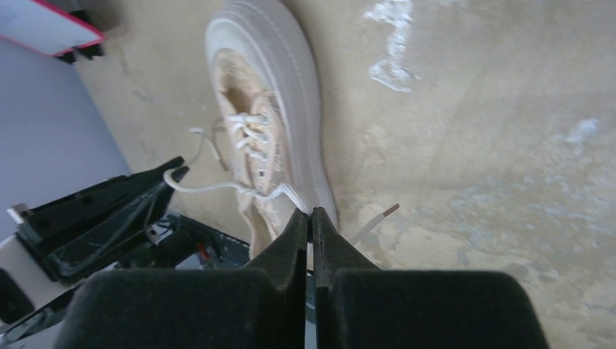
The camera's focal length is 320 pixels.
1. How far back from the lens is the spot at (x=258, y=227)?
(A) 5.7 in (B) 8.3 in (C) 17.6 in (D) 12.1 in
D
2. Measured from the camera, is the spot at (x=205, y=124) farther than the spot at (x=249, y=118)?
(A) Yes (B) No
A
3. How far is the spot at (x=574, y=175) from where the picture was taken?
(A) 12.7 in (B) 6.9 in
B
